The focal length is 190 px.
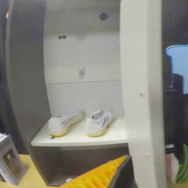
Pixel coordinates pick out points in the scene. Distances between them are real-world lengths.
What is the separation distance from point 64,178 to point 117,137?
0.294 m

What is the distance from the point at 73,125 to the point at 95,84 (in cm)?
21.9

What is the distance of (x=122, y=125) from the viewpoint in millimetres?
703

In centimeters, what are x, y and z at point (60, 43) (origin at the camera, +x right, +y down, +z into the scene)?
(-16.1, -23.8, 81.4)

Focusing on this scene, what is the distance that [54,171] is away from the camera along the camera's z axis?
0.720m

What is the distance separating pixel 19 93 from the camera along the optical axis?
1.993ft

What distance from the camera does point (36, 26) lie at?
0.724m

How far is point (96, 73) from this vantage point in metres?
0.829

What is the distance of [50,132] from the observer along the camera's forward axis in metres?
0.652

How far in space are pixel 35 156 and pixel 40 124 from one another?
0.504ft

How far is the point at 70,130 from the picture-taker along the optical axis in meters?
0.712

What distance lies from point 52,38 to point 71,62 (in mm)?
149

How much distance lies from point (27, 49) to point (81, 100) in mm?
343

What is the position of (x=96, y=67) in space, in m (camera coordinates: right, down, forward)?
(0.007, -0.123, 0.822)

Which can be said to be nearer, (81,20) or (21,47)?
(21,47)

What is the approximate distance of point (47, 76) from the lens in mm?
846

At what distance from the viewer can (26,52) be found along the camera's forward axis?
2.148 ft

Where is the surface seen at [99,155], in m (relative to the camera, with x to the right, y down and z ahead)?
(0.003, 0.299, 0.815)

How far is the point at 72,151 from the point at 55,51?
1.648ft
